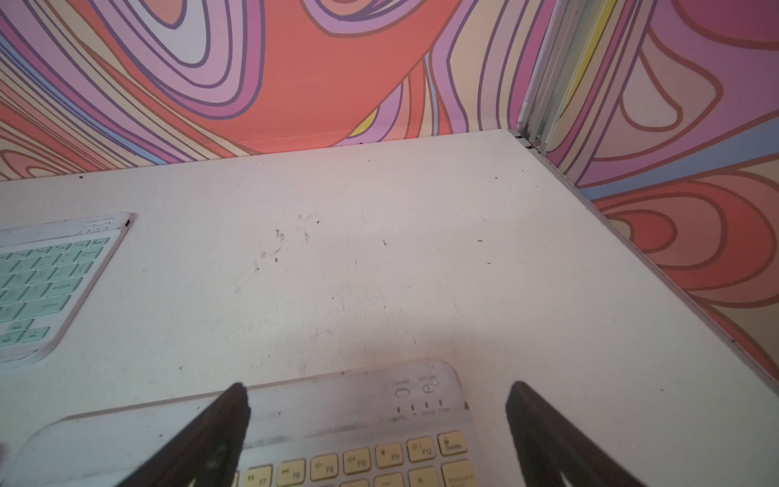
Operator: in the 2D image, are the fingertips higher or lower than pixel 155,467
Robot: The fingertips are higher in the 2D image.
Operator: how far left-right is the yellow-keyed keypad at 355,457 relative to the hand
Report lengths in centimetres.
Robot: Around 1.2 centimetres left.
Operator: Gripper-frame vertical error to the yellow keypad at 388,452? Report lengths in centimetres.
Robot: It's 6.7 centimetres down.
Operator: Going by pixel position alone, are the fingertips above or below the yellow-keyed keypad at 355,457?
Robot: The fingertips appear above the yellow-keyed keypad at 355,457 in the image.
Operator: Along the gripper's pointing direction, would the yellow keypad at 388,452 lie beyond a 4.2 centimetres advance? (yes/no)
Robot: no
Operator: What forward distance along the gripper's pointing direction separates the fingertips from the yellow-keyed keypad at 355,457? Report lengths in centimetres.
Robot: I'd say 1.7 centimetres.
